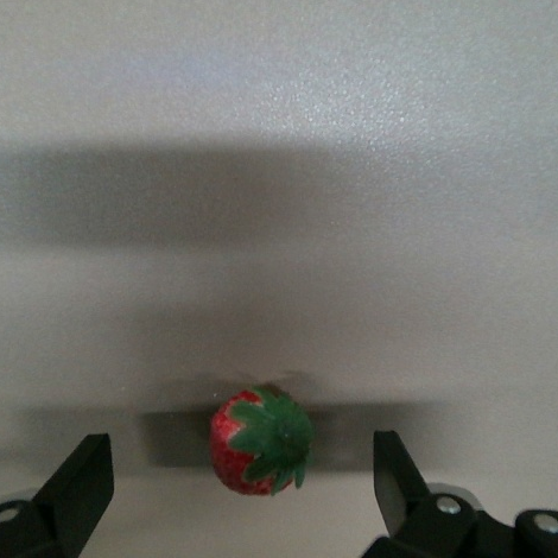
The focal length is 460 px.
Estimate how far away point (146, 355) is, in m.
0.15
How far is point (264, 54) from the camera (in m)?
0.13
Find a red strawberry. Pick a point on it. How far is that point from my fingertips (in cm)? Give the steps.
Where the fingertips would meet: pixel (243, 442), depth ≈ 16.4 cm
Red strawberry: pixel (261, 432), depth ≈ 13.9 cm
Ahead = object depth - fingertip depth = 13.9 - 16.4 = -2.5 cm
Right of the fingertips ≈ 0.7 cm
Down from the fingertips ≈ -1.2 cm
Total distance = √(ahead² + right² + down²) = √((-2.5)² + 0.7² + (-1.2)²) = 2.9 cm
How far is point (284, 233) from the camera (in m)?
0.14
